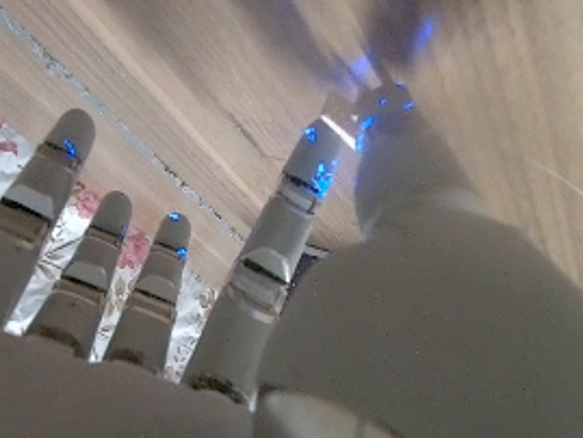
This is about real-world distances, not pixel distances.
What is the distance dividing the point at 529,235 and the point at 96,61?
0.669ft

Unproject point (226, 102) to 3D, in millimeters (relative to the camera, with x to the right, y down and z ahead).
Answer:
(-30, -46, 210)

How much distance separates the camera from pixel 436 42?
13.4 cm

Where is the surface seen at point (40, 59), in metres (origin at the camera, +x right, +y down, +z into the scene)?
(-0.151, -0.088, 0.272)

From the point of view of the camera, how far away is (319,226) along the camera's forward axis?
0.935 ft

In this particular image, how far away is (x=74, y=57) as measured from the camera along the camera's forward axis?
0.245 metres

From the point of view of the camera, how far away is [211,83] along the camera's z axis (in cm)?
20.2

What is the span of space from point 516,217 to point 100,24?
0.178m

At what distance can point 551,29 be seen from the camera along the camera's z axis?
0.118m

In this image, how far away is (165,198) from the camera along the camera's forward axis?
1.348 ft

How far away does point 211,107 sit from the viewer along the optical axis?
0.221 meters

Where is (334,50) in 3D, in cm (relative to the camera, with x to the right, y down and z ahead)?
(1.1, -4.6, 15.3)

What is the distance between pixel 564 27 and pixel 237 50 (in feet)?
0.319

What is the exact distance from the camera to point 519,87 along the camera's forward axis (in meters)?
0.136

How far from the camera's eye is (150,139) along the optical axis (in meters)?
0.300

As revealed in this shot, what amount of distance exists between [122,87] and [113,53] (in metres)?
0.030
